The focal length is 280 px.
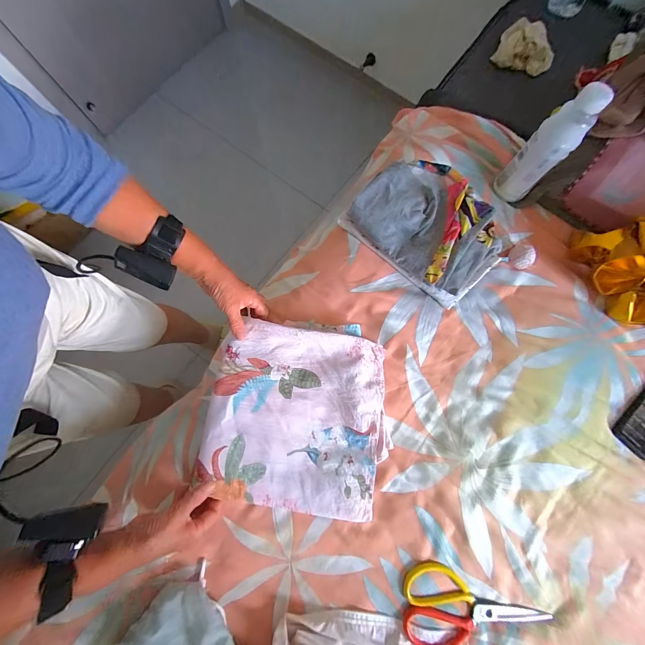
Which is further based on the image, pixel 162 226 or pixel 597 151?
pixel 597 151

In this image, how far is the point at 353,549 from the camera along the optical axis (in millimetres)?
444

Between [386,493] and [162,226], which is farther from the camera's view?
[386,493]

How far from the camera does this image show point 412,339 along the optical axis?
50.6cm

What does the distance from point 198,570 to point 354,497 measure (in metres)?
0.266

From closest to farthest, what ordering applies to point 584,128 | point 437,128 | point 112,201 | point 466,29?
point 112,201 < point 584,128 < point 437,128 < point 466,29

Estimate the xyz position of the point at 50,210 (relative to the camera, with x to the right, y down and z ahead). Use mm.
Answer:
(-308, -127, 320)

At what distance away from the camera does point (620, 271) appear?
18.56 inches

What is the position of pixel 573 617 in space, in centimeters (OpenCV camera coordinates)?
(38.0, 44.7, 42.8)

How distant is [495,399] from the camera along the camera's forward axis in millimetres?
479

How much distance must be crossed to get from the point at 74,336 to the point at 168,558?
400mm

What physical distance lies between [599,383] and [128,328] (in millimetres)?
874

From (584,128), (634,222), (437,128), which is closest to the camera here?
(584,128)

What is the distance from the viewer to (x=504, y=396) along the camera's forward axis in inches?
18.89

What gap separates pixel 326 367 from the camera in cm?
47.2

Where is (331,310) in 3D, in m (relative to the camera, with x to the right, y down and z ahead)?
(0.017, -0.022, 0.513)

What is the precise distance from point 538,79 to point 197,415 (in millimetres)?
1015

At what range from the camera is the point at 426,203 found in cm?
48.7

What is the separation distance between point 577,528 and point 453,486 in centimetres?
20.8

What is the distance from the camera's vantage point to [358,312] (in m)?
0.509

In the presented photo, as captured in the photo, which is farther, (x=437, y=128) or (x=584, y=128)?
(x=437, y=128)

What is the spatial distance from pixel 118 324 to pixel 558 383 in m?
0.807

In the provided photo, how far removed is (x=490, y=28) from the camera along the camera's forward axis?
0.631 m
